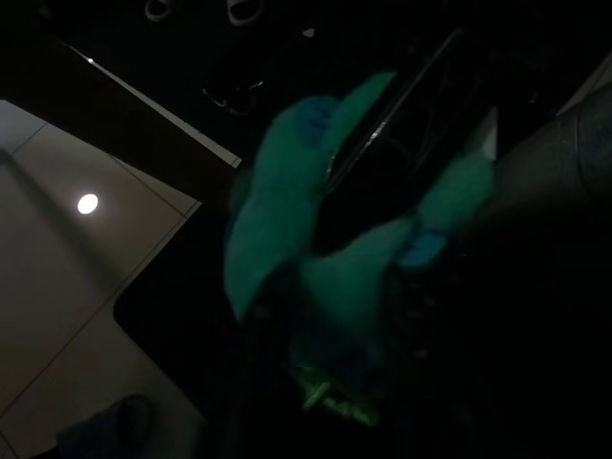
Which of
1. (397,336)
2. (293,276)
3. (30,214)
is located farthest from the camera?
(30,214)

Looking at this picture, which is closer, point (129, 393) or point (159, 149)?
point (159, 149)

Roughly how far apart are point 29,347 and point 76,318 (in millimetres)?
132

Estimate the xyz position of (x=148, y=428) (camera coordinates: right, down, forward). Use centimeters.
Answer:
(-32.6, 41.0, 77.9)

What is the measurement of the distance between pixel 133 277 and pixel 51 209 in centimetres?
33.9

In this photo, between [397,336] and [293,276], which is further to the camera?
[293,276]

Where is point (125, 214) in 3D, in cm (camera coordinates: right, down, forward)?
(-47.0, -3.7, 98.8)

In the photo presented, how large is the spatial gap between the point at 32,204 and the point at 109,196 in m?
0.230

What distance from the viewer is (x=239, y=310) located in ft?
0.470

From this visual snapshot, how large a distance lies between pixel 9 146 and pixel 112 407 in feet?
2.804

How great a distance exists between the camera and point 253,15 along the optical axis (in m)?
1.196

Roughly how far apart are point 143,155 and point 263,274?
0.229 meters

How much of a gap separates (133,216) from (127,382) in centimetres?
40.2

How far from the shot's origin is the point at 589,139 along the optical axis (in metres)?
0.217

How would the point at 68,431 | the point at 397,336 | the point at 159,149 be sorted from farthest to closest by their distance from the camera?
the point at 68,431, the point at 159,149, the point at 397,336

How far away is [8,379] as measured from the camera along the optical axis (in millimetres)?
888

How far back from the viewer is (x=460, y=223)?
0.433 ft

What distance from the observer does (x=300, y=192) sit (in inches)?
5.58

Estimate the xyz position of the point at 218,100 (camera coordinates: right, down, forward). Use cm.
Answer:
(-22.8, -32.7, 97.9)

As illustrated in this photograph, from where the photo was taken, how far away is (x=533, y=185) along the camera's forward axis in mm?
256

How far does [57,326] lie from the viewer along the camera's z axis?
2.989 feet

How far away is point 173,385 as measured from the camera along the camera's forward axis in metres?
0.810

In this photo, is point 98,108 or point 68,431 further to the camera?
point 68,431
